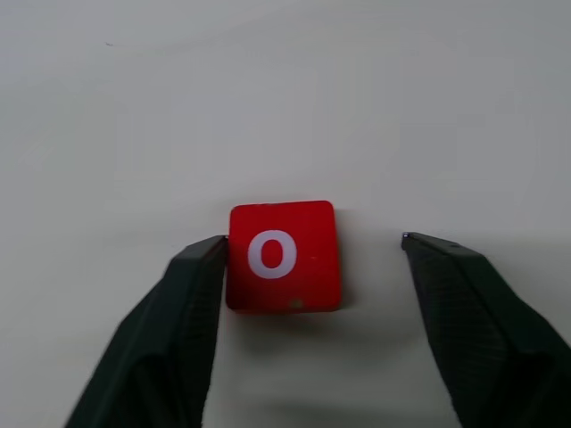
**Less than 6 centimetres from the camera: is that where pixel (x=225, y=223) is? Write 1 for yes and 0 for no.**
0

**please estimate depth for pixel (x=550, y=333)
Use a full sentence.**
The range from the camera to pixel (x=550, y=333) is 6.0 centimetres.

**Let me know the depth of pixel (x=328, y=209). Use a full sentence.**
From the lens, pixel (x=328, y=209) is about 10.4 centimetres away.

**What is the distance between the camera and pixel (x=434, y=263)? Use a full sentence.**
The distance between the camera and pixel (x=434, y=263) comes out to 8.4 centimetres.

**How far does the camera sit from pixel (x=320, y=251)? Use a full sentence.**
The camera sees pixel (x=320, y=251) at a depth of 10.0 centimetres.

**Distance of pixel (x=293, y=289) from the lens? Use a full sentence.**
From where the picture was taken, pixel (x=293, y=289) is about 9.7 centimetres away.

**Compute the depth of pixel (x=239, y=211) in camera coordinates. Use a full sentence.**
From the viewpoint of this photo, pixel (x=239, y=211) is 10.2 centimetres away.

